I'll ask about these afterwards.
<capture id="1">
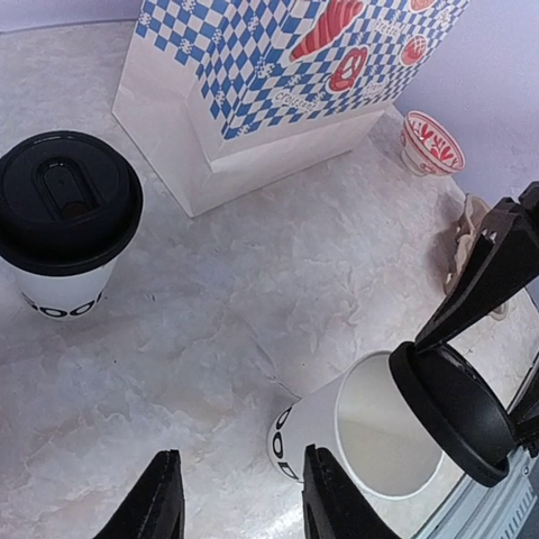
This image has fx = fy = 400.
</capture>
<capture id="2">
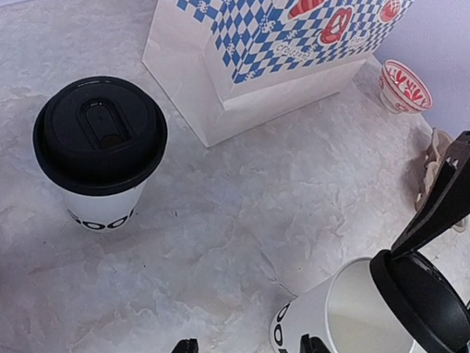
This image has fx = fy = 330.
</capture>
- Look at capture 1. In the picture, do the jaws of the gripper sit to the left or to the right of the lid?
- right
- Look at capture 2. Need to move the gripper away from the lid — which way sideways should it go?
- right
